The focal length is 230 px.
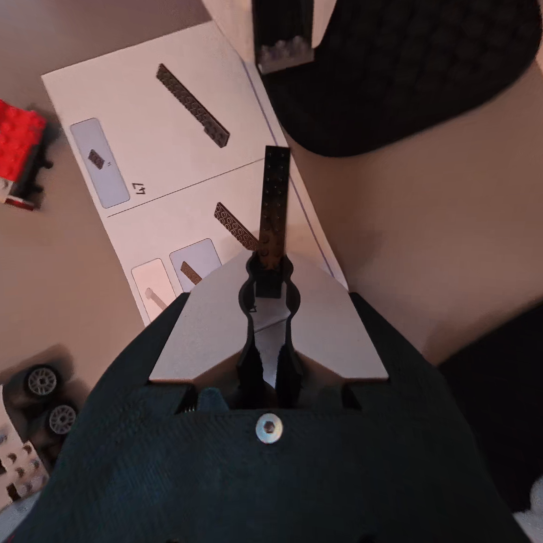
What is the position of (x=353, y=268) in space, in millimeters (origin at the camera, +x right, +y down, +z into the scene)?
(54, -2, 152)

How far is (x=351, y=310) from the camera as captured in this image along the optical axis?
8.6cm

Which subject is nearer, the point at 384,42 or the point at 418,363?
the point at 418,363

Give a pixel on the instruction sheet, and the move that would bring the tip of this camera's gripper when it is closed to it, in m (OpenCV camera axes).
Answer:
(164, 152), offset (-0.067, -0.066, 0.001)

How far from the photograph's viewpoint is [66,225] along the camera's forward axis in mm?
139

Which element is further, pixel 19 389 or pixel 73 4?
pixel 73 4

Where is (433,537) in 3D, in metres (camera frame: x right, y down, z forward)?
(0.026, 0.043, 0.036)

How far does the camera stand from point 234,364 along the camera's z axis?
6.8 centimetres

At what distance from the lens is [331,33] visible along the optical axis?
13.3cm

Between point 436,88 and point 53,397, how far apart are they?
290 mm

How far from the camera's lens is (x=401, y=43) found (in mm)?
136

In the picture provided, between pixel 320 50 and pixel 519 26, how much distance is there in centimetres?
12.7

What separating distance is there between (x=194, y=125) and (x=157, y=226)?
0.069m

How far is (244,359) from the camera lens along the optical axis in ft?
0.226

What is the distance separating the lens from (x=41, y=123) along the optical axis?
0.130 m

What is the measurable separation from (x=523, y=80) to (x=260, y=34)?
0.188m

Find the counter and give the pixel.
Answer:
(411, 264)

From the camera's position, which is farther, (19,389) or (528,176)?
(528,176)

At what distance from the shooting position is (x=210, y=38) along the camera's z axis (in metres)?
0.147
